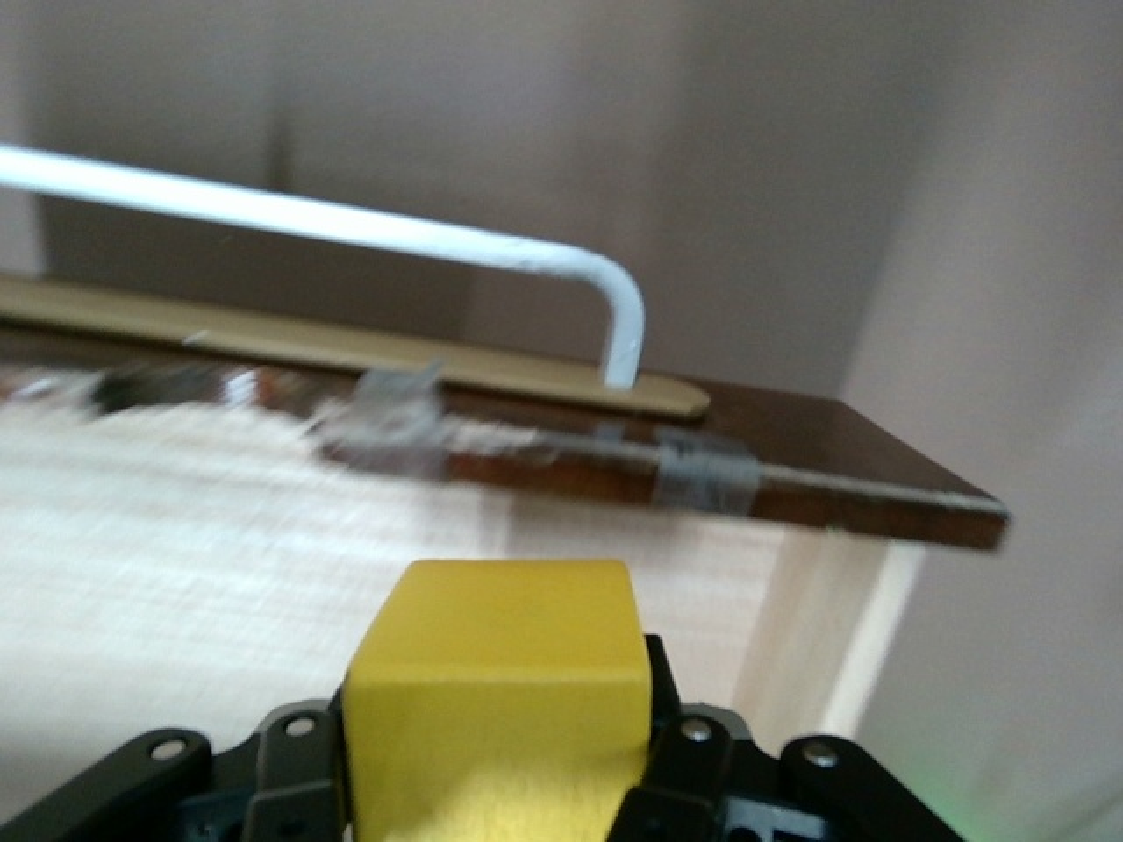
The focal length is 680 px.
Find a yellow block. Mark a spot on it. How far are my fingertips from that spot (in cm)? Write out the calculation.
Where the fingertips would meet: at (521, 670), depth ≈ 16.4 cm
Yellow block: at (497, 692), depth ≈ 11.2 cm
Ahead = object depth - fingertip depth = 11.2 - 16.4 = -5.2 cm
Right of the fingertips ≈ -0.1 cm
Down from the fingertips ≈ -1.5 cm
Total distance = √(ahead² + right² + down²) = √((-5.2)² + (-0.1)² + (-1.5)²) = 5.4 cm
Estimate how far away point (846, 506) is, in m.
0.171
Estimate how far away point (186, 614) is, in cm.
27.7
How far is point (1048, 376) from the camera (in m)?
0.329
